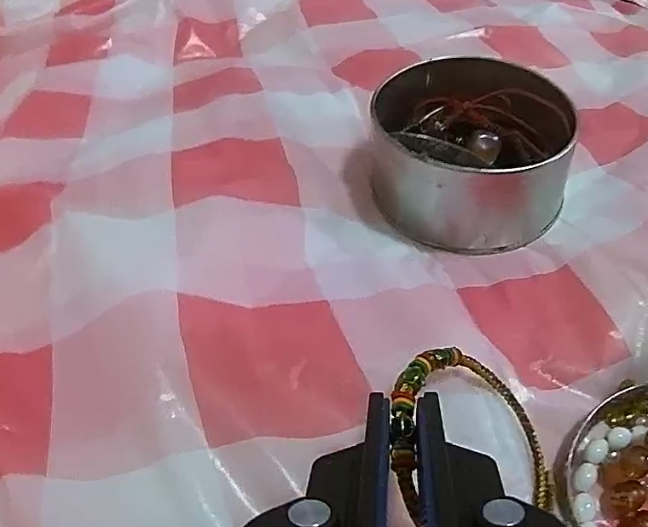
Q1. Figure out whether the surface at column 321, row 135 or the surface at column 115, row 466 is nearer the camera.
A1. the surface at column 115, row 466

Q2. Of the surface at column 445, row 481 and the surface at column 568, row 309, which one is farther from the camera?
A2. the surface at column 568, row 309

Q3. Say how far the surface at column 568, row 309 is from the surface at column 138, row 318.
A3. 16.3 centimetres

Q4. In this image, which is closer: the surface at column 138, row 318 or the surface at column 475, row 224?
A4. the surface at column 138, row 318

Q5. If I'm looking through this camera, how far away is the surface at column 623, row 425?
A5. 15.6 centimetres

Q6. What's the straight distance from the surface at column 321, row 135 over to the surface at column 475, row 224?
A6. 10.6 centimetres

